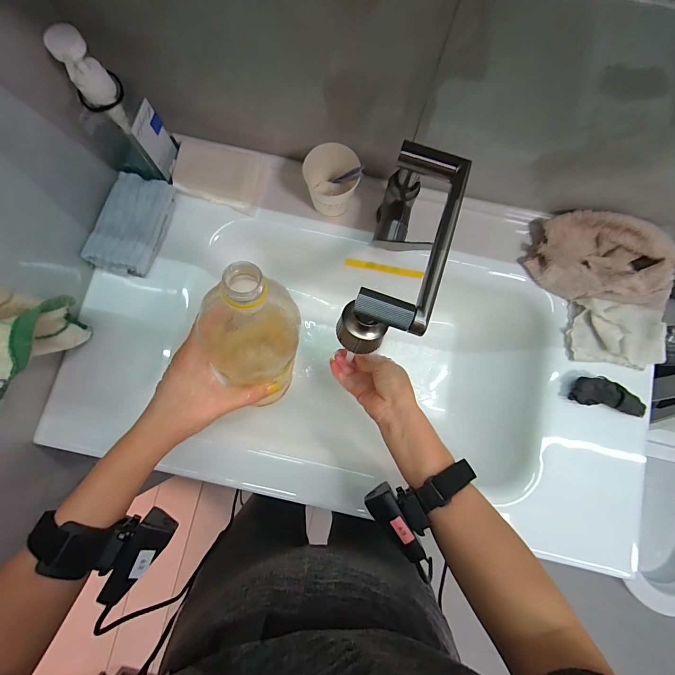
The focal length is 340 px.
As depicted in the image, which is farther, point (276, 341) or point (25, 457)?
point (25, 457)

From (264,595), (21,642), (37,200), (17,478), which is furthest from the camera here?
(17,478)

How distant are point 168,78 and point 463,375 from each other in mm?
622

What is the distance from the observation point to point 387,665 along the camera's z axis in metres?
0.239

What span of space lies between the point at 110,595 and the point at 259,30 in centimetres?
81.7

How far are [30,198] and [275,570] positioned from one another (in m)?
0.479

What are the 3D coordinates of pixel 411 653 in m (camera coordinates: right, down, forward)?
(0.056, 0.237, 0.257)

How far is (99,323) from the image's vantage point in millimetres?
473

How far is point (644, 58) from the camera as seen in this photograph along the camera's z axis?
53.3 centimetres

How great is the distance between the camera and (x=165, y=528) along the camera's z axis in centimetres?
29.7

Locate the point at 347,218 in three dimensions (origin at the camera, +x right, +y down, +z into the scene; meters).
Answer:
(0.014, -0.176, 0.508)

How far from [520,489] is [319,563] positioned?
287 millimetres

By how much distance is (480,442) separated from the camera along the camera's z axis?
52.8 centimetres

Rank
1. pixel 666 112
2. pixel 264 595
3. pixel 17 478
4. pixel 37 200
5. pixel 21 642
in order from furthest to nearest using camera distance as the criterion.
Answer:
1. pixel 666 112
2. pixel 17 478
3. pixel 37 200
4. pixel 264 595
5. pixel 21 642

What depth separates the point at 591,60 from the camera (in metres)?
0.526

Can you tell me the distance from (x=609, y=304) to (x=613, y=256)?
0.070m

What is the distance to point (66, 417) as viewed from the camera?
18.22 inches

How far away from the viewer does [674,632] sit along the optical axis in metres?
1.385

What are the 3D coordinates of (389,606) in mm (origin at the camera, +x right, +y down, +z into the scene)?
(50, 260, 331)

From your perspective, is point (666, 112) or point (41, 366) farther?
point (666, 112)

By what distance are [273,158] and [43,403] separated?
0.463 metres

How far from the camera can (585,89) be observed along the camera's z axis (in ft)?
1.761
